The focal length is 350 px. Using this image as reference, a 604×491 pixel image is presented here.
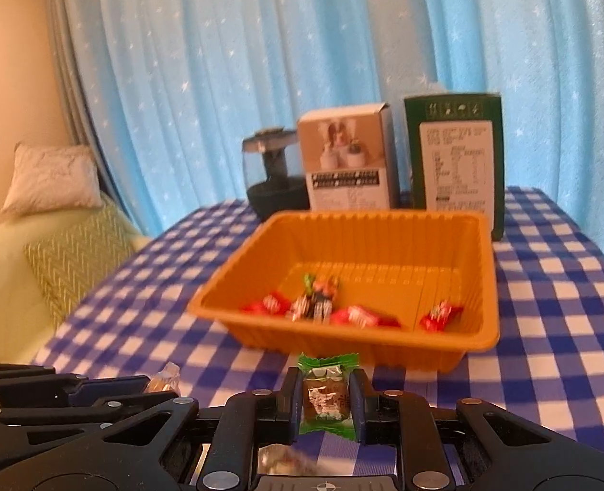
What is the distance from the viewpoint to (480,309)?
0.26 m

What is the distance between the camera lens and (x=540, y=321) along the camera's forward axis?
29.7 centimetres

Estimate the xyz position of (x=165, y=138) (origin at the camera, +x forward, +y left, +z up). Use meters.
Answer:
(1.207, 0.497, 0.400)

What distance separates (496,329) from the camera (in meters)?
0.22

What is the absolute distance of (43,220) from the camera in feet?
3.73

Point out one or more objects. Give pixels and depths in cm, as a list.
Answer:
- green-wrapped candy (327, 396): 12.3 cm

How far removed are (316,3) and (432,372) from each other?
2.707ft

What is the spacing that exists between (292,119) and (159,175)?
666 mm

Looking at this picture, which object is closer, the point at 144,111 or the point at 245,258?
the point at 245,258

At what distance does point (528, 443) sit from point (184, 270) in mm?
546

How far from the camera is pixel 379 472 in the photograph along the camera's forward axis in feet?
0.68

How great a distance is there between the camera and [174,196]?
131.7cm

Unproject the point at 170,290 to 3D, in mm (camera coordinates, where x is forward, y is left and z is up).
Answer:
(503, 195, -62)

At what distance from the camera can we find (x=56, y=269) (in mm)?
1068

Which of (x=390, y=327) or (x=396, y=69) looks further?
(x=396, y=69)

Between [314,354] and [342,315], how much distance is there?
0.05 m

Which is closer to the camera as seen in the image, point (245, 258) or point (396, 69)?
point (245, 258)

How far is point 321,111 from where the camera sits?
0.58 metres
